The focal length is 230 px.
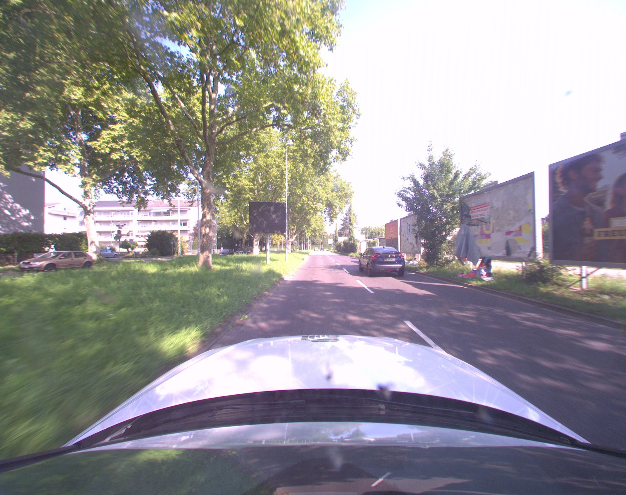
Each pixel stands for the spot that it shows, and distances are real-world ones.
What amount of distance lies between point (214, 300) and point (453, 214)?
11246 millimetres

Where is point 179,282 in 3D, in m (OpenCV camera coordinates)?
(-4.01, 1.04, 6.80)

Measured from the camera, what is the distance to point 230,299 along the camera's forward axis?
214 inches

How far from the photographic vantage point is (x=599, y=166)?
17.8 ft

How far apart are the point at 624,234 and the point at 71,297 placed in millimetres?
11808

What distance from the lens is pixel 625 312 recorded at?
430 centimetres

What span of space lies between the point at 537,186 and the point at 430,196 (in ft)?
17.1

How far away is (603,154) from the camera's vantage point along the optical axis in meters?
5.38

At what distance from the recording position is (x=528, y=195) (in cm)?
735

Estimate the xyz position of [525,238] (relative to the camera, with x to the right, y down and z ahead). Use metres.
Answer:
(6.65, -0.25, 7.47)

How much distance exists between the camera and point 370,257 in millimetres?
11048

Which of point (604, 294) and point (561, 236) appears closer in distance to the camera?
point (604, 294)

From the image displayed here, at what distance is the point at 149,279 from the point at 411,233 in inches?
600

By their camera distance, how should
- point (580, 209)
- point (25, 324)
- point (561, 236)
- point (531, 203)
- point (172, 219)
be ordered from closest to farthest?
point (25, 324) → point (580, 209) → point (561, 236) → point (531, 203) → point (172, 219)

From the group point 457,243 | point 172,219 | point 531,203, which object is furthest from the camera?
point 172,219

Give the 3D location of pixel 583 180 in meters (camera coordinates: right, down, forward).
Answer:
(6.56, -1.59, 5.78)

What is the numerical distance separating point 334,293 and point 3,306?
694 cm

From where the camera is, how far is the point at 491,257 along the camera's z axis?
8934mm

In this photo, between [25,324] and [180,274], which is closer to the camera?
[25,324]

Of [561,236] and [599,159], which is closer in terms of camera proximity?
[599,159]

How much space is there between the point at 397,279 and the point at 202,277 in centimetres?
762

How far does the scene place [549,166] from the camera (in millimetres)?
6568

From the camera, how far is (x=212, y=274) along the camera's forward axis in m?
8.32
